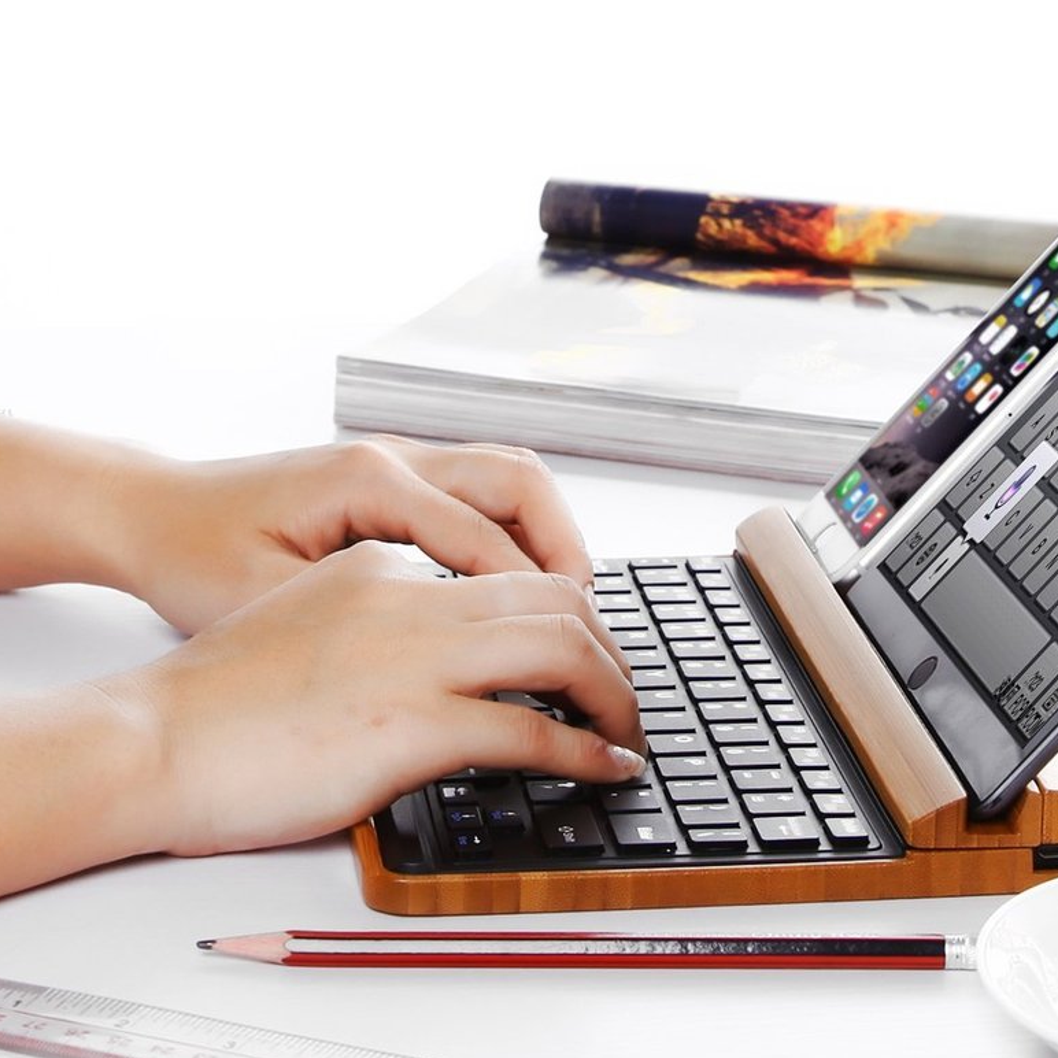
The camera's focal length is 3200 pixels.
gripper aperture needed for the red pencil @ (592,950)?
0.3 inches or so.
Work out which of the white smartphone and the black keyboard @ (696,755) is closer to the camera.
That would be the black keyboard.
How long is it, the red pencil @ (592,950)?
around 6.8 inches
